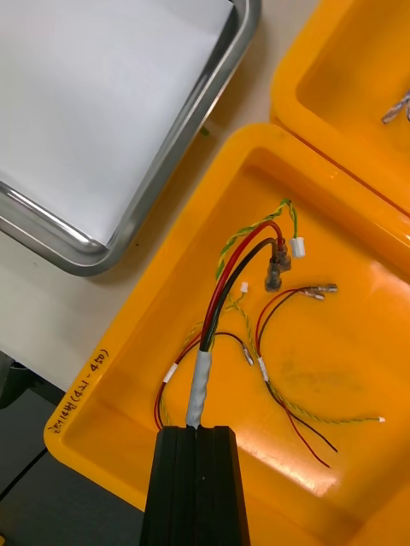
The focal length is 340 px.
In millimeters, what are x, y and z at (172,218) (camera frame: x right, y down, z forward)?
(-21, -47, 293)

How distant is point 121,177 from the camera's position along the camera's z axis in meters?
0.286

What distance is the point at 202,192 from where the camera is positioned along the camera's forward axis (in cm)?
22.0

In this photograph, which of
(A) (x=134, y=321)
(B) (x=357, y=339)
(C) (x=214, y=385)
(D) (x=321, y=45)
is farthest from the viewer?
(C) (x=214, y=385)

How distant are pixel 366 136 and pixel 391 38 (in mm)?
68

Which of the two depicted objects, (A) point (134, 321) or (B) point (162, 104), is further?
(B) point (162, 104)

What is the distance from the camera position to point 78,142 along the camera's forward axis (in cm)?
28.1

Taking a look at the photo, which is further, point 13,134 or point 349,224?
point 13,134

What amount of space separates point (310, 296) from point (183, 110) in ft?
0.617

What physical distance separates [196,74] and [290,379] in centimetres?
27.4

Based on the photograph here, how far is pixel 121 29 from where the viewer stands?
259 mm

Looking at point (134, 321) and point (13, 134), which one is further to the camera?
point (13, 134)

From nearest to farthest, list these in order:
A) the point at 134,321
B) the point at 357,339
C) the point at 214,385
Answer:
1. the point at 134,321
2. the point at 357,339
3. the point at 214,385

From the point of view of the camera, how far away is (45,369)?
0.341m

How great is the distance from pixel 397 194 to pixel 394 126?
0.275 ft

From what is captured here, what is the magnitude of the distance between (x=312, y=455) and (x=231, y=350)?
138 millimetres

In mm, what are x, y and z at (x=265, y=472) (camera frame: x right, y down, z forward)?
(69, 203, 339)

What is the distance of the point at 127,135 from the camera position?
27.7cm

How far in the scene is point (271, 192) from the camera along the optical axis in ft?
0.914

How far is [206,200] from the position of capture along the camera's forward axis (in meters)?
0.221

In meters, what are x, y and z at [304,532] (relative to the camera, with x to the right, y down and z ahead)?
(0.112, 0.273, 0.349)

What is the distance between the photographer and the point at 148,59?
0.263 meters

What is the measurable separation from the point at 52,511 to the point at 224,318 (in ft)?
3.843
